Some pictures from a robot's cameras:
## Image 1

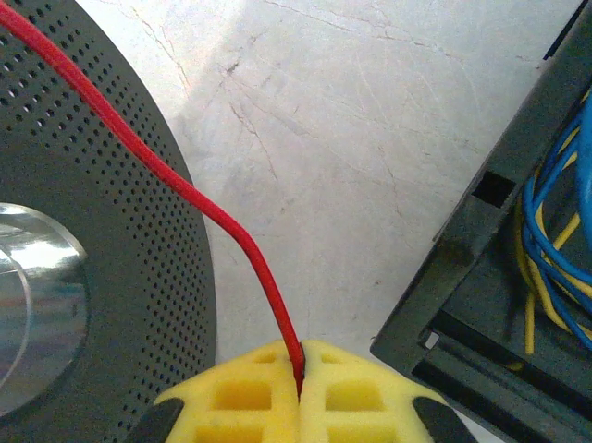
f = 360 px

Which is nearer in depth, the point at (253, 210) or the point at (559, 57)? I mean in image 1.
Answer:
the point at (559, 57)
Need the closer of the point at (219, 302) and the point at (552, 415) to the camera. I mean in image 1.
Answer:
the point at (552, 415)
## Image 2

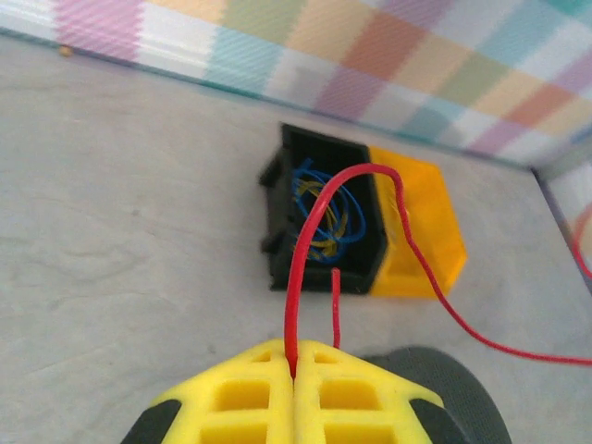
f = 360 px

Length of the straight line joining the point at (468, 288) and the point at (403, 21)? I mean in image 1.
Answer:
around 130 millimetres
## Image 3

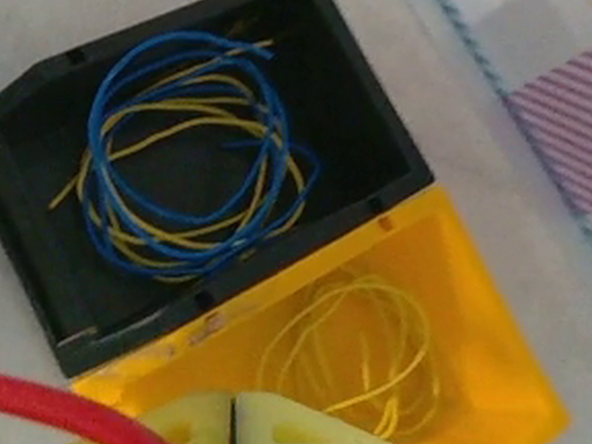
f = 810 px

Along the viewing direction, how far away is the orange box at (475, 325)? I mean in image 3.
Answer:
around 386 millimetres
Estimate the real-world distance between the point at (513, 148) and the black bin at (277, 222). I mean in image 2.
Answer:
around 624 millimetres
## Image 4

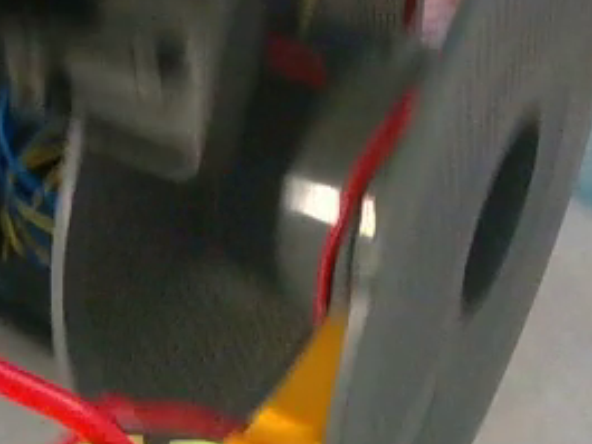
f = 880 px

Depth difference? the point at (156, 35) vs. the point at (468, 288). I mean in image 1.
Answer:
around 73 millimetres
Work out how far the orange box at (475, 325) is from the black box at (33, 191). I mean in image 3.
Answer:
around 215 millimetres
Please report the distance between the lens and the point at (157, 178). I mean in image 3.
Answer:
around 399 millimetres
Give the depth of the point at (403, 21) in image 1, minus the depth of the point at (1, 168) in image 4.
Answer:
-251 millimetres
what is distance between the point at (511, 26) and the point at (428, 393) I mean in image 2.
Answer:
around 586 millimetres
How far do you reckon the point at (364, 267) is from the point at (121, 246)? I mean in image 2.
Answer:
around 258 millimetres
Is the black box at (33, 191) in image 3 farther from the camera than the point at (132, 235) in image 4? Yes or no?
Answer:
yes
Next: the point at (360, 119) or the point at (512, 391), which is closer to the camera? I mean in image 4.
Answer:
the point at (360, 119)
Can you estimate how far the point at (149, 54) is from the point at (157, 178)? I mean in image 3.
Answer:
around 70 millimetres
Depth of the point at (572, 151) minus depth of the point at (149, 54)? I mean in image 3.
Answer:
around 143 millimetres
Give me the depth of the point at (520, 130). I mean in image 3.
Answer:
around 518 millimetres
